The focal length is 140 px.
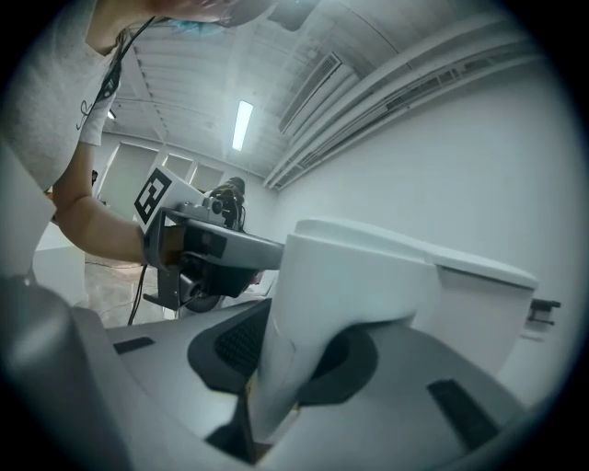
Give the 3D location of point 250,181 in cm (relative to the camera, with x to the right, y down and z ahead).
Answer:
(-113.3, -132.8, 334.6)

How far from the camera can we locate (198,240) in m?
0.116

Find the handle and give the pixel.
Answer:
[280, 367]

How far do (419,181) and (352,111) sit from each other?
0.925 m

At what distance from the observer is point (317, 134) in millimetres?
1556

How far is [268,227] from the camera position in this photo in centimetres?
351.9

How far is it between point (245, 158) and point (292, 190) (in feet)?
4.408

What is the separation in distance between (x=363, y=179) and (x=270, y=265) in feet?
4.669

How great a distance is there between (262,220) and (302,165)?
5.715 feet

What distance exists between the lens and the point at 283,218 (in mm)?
2772

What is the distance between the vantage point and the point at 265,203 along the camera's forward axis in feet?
11.519

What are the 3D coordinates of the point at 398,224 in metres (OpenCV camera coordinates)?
(0.738, -0.061, 0.854)

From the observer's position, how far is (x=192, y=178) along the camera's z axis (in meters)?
2.746

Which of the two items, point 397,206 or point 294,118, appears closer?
point 397,206

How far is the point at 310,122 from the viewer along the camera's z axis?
56.31 inches

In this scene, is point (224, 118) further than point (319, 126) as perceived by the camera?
Yes

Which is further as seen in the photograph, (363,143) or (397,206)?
(363,143)

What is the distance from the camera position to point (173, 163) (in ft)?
8.033
